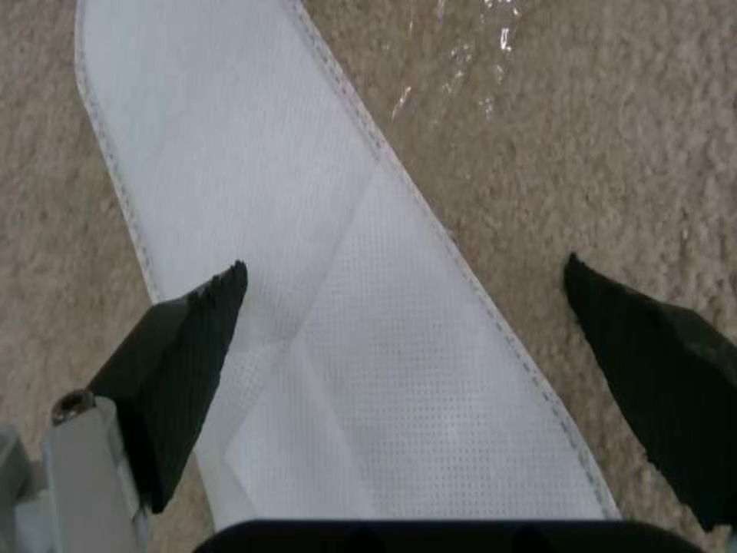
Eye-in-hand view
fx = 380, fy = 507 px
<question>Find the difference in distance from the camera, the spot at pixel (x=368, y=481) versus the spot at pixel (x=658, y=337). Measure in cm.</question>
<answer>It's 5.0 centimetres farther away.</answer>
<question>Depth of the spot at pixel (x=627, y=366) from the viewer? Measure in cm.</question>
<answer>I'd estimate 9.3 centimetres.</answer>
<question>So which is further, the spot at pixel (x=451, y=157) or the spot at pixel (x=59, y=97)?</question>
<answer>The spot at pixel (x=59, y=97), I'd say.</answer>
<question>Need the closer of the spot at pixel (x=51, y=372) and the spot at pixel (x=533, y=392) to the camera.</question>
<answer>The closer one is the spot at pixel (x=533, y=392).</answer>
